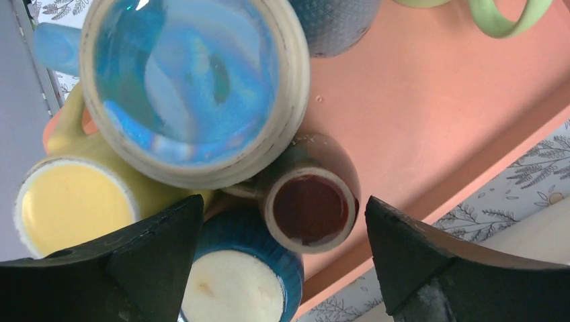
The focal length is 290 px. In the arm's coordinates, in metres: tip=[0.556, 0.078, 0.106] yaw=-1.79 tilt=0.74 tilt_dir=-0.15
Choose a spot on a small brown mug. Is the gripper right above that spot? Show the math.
Small brown mug: at (310, 210)
Going straight down, the gripper lands at: (282, 200)
Offset right in the image ≈ 0.014 m
Offset up in the image ≈ 0.000 m
Image right, in the arm's axes = (cos(yaw), sin(yaw)) = (cos(-1.79), sin(-1.79)) = (-0.217, -0.976)
Image up, in the arm's axes = (-sin(yaw), cos(yaw)) = (0.976, -0.217)
Move = offset right × image right + offset up × image up = 0.014 × (-0.217, -0.976) + 0.000 × (0.976, -0.217) = (-0.003, -0.014) m
New position = tip + move = (0.556, 0.078) + (-0.003, -0.014) = (0.553, 0.064) m
Distance to move = √((-0.003)² + (-0.014)²) = 0.014 m
Lined up (within 0.02 m)? 0.014 < 0.02, so yes
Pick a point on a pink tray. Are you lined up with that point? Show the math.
Pink tray: at (430, 121)
Going straight down, the gripper lands at: (282, 200)
Offset right in the image ≈ 0.101 m
Offset up in the image ≈ 0.043 m
Image right, in the arm's axes = (cos(yaw), sin(yaw)) = (cos(-1.79), sin(-1.79)) = (-0.217, -0.976)
Image up, in the arm's axes = (-sin(yaw), cos(yaw)) = (0.976, -0.217)
Move = offset right × image right + offset up × image up = 0.101 × (-0.217, -0.976) + 0.043 × (0.976, -0.217) = (0.020, -0.108) m
New position = tip + move = (0.556, 0.078) + (0.020, -0.108) = (0.576, -0.030) m
Distance to move = √(0.020² + (-0.108)²) = 0.110 m
Lined up (within 0.02 m)? 0.110 ≥ 0.02, so no
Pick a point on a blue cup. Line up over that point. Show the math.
Blue cup: at (236, 289)
Going straight down, the gripper lands at: (282, 200)
Offset right in the image ≈ -0.028 m
Offset up in the image ≈ -0.055 m
Image right, in the arm's axes = (cos(yaw), sin(yaw)) = (cos(-1.79), sin(-1.79)) = (-0.217, -0.976)
Image up, in the arm's axes = (-sin(yaw), cos(yaw)) = (0.976, -0.217)
Move = offset right × image right + offset up × image up = -0.028 × (-0.217, -0.976) + (-0.055) × (0.976, -0.217) = (-0.048, 0.039) m
New position = tip + move = (0.556, 0.078) + (-0.048, 0.039) = (0.508, 0.117) m
Distance to move = √((-0.048)² + 0.039²) = 0.062 m
Already lined up (within 0.02 m)? 0.062 ≥ 0.02, so no
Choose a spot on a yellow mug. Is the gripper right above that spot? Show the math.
Yellow mug: at (74, 208)
Going straight down, the gripper lands at: (282, 200)
Offset right in the image ≈ -0.087 m
Offset up in the image ≈ 0.003 m
Image right, in the arm's axes = (cos(yaw), sin(yaw)) = (cos(-1.79), sin(-1.79)) = (-0.217, -0.976)
Image up, in the arm's axes = (-sin(yaw), cos(yaw)) = (0.976, -0.217)
Move = offset right × image right + offset up × image up = -0.087 × (-0.217, -0.976) + 0.003 × (0.976, -0.217) = (0.022, 0.084) m
New position = tip + move = (0.556, 0.078) + (0.022, 0.084) = (0.578, 0.162) m
Distance to move = √(0.022² + 0.084²) = 0.087 m
Lined up (within 0.02 m)? 0.087 ≥ 0.02, so no
